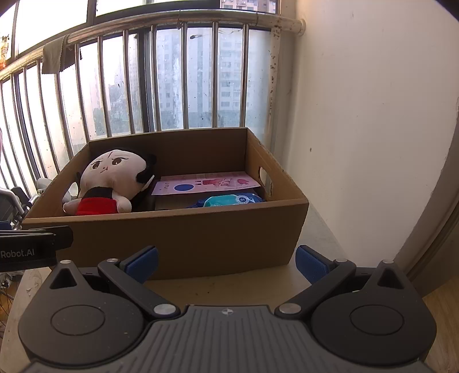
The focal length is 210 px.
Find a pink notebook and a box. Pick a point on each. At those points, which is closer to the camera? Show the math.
Pink notebook: pixel (217, 182), depth ≈ 37.4 cm
Box: pixel (206, 241), depth ≈ 22.3 cm
Depths: 22.3 < 37.4
Closer to the camera: box
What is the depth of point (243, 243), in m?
0.237
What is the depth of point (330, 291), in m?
0.062
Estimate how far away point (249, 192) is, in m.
0.335
